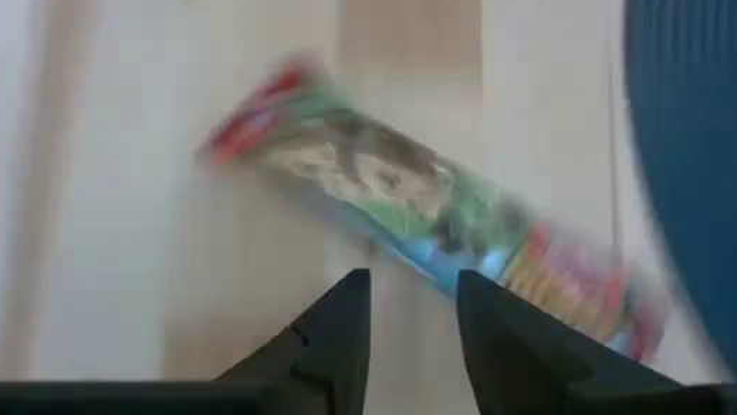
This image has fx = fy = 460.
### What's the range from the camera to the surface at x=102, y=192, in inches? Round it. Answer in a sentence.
The camera is separated from the surface at x=102, y=192 by 5 in.

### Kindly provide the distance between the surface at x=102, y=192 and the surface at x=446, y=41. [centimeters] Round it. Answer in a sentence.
The estimated distance from the surface at x=446, y=41 to the surface at x=102, y=192 is 11 cm.

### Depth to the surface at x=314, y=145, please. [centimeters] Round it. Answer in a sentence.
Seen from the camera, the surface at x=314, y=145 lies at a depth of 13 cm.

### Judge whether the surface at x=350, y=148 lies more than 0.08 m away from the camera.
yes

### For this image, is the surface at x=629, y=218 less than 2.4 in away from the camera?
no

